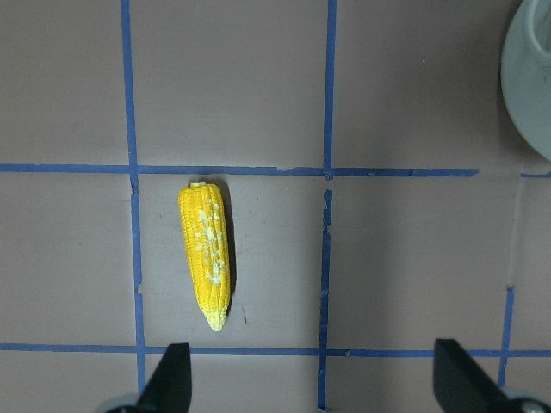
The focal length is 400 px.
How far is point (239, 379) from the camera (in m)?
0.534
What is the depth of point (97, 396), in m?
0.539
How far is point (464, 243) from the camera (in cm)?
50.1
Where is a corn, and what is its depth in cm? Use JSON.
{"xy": [200, 201], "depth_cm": 46.3}
